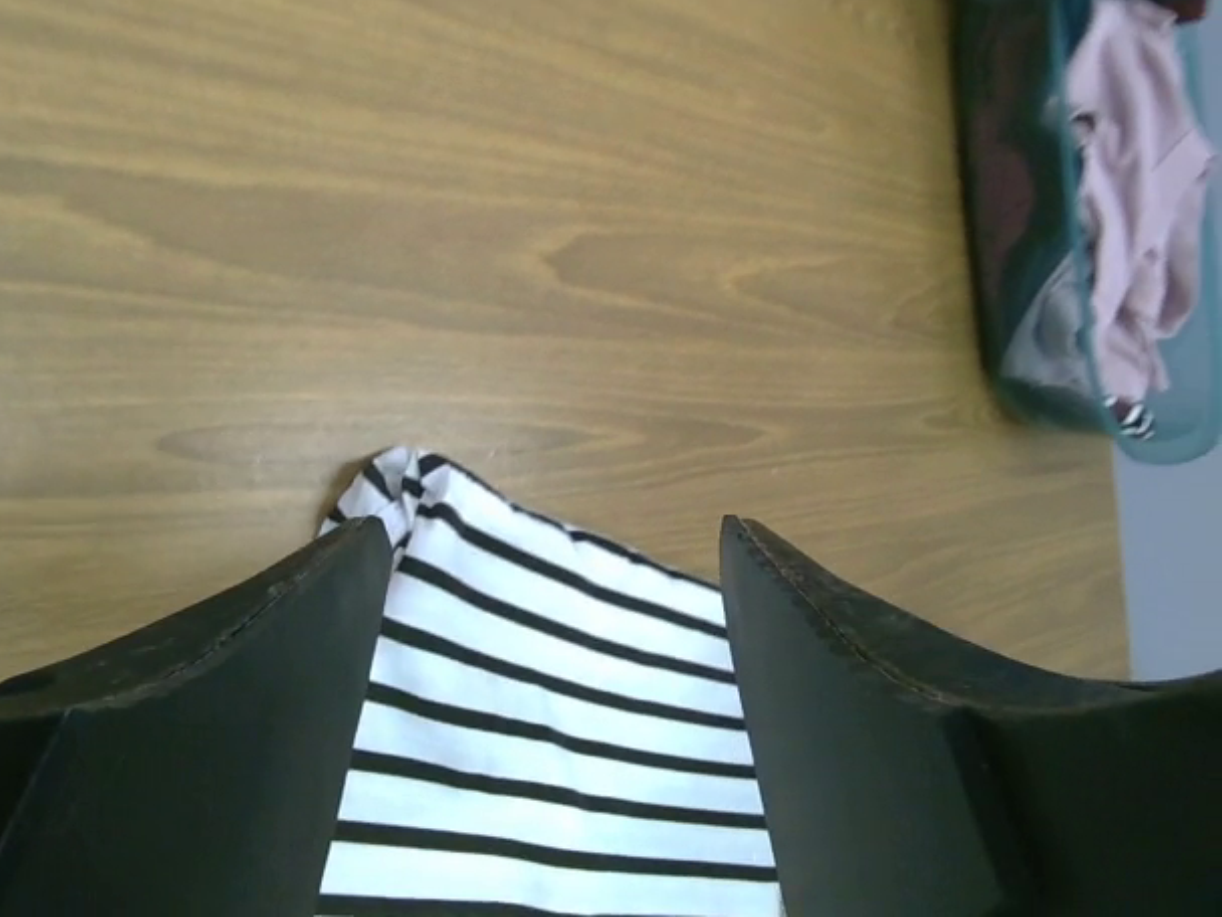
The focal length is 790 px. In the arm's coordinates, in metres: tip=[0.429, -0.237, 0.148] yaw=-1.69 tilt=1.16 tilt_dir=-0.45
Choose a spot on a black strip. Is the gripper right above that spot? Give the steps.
Black strip: pixel (402, 634)
Going straight down, the gripper lands at: (325, 551)
Gap right in the image ≈ 0.024 m
Gap up in the image ≈ -0.026 m
Image right, in the arm's axes = (cos(yaw), sin(yaw)) = (cos(-1.69), sin(-1.69)) = (-0.119, -0.993)
Image up, in the arm's axes = (-sin(yaw), cos(yaw)) = (0.993, -0.119)
Move = gap right · image right + gap up · image up = 0.024 · (-0.119, -0.993) + (-0.026) · (0.993, -0.119) = (-0.029, -0.021) m
New position = tip + move = (0.429, -0.237) + (-0.029, -0.021) = (0.400, -0.258) m
Length of the move = √((-0.029)² + (-0.021)²) = 0.036 m
Lined up (within 0.02 m)? 0.036 ≥ 0.02, so no
